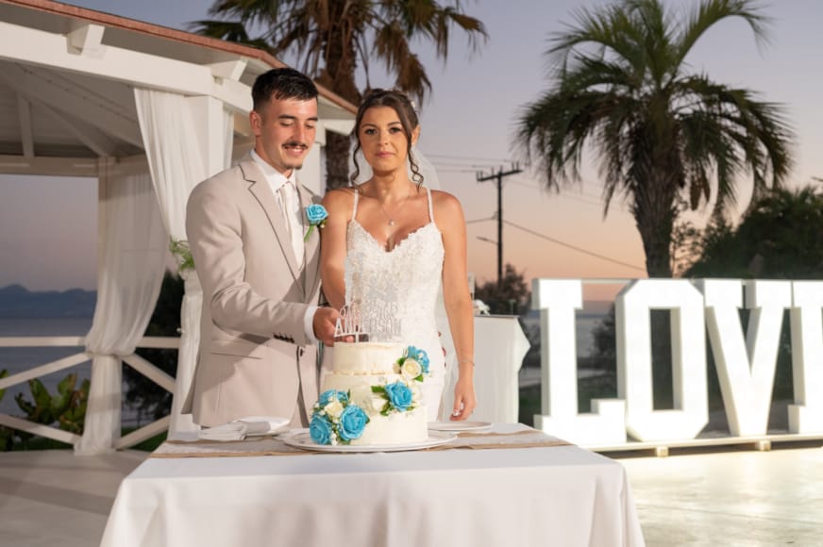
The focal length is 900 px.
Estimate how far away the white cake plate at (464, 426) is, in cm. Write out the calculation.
Edges: (428, 427), (492, 426)
Physical span: about 18.5 cm
Span in pixels = sqrt((492 - 428)^2 + (427 - 426)^2) = 64 px
Distance from the camera = focal length * physical span / span in pixels = 900 * 18.5 / 64 = 260.2 cm
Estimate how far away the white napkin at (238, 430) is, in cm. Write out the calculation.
Edges: (198, 436), (289, 421)
Physical span: about 25.2 cm
Span in pixels = sqrt((289 - 198)^2 + (436 - 421)^2) = 92 px
Distance from the camera = focal length * physical span / span in pixels = 900 * 25.2 / 92 = 246.5 cm
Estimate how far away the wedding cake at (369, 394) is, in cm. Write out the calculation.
Edges: (309, 421), (428, 421)
Physical span: about 28.9 cm
Span in pixels = 428 - 309 = 119 px
Distance from the camera = focal length * physical span / span in pixels = 900 * 28.9 / 119 = 218.6 cm
